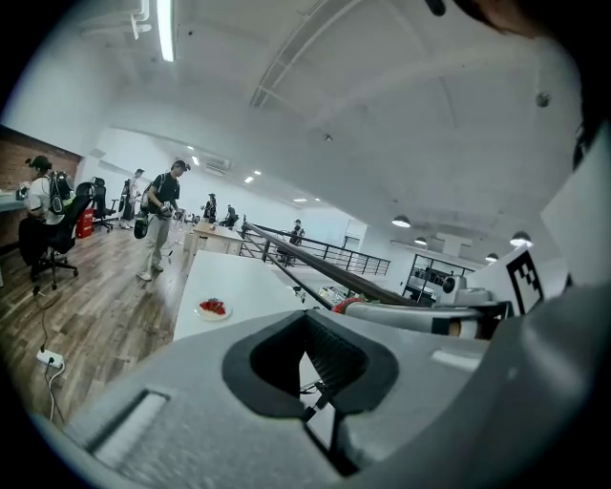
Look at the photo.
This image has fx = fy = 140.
Checking: how far is the surface at (432, 296) from my camera right now, in m? 5.63
Is the surface at (284, 308) further back in the scene than the surface at (382, 125)? No
Please identify which of the surface at (362, 245) and the surface at (391, 302) is nearest the camera. surface at (391, 302)
Please tell me the depth of the surface at (319, 150) as seen from the camera. In m, please. 3.23
